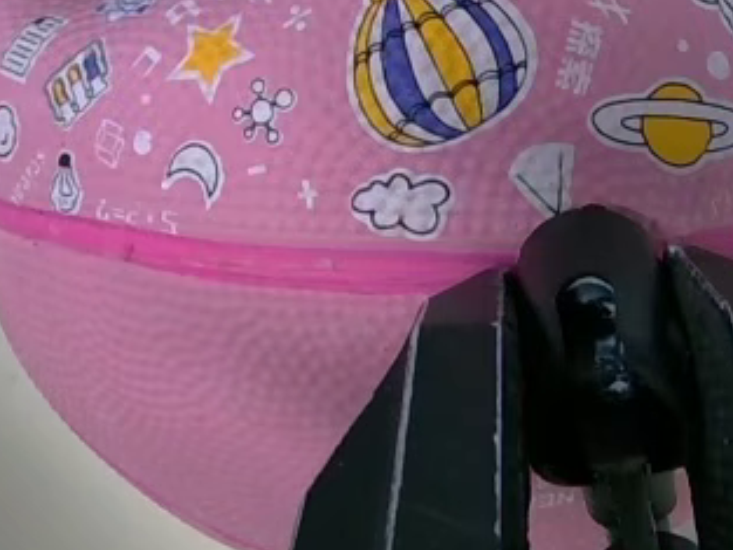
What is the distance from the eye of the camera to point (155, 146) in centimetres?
11.4

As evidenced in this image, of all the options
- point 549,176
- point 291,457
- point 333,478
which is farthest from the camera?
point 291,457

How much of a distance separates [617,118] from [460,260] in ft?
0.078

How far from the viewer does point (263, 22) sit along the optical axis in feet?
0.364

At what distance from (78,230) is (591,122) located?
0.218 ft

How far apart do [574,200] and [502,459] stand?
42mm

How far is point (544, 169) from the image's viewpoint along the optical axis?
99mm

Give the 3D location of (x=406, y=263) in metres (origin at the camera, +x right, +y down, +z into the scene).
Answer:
(0.005, -0.001, 0.102)

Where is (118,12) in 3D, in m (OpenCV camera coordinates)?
(-0.033, -0.036, 0.127)

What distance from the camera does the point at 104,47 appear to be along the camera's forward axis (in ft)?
0.407

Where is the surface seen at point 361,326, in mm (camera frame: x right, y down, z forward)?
(0, 6, 106)

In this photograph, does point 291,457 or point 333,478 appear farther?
point 291,457

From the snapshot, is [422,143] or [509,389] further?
[422,143]

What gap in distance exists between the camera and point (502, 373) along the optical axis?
0.247 feet

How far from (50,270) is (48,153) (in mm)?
16

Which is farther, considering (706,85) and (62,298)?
(62,298)

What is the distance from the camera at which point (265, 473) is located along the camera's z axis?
0.126m

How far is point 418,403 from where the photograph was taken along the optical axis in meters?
0.073

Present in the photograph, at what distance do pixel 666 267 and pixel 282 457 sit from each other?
0.188 feet

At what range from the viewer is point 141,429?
5.26 inches

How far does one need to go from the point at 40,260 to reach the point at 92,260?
12 mm

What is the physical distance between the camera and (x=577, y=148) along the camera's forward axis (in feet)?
0.326

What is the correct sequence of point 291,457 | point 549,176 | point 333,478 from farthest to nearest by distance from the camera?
point 291,457 > point 549,176 > point 333,478
